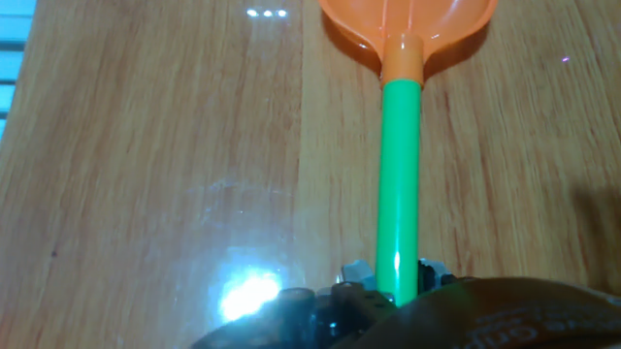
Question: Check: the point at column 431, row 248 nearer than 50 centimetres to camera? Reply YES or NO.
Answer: YES

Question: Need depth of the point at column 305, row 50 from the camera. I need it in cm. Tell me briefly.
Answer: 26.2 centimetres.

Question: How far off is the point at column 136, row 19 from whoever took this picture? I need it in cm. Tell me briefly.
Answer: Roughly 26.8 centimetres from the viewpoint.

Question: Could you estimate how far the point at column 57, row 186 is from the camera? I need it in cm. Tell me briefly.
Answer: 23.4 centimetres or so.

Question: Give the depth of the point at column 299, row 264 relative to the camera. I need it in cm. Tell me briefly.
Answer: About 22.3 centimetres from the camera.

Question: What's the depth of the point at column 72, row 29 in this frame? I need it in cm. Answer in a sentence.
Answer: The depth is 26.5 centimetres.

